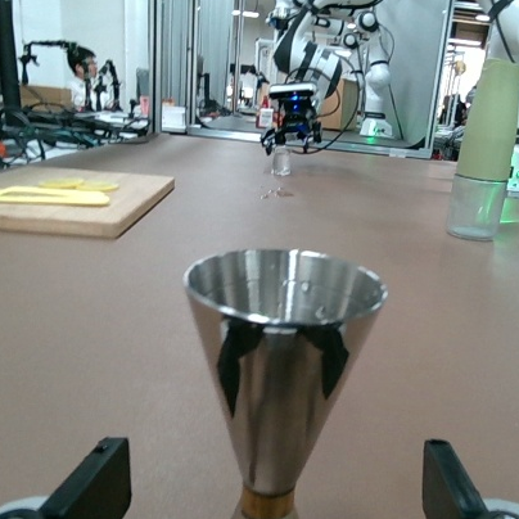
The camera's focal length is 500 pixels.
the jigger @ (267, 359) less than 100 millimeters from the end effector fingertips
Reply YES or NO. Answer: YES.
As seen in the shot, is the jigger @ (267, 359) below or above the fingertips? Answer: Above.
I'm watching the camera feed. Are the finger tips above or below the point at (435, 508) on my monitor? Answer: Above.
